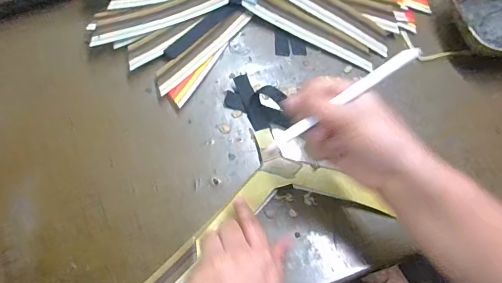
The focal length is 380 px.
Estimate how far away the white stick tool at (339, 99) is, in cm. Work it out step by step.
Edge pixels: (276, 142), (419, 48)
True size parallel to the image plane ~ 13.4 cm
Apparent size = sqrt((419 - 276)**2 + (142 - 48)**2) = 171 px
Depth = focal length * true size / apparent size = 380 * 13.4 / 171 = 29.8 cm
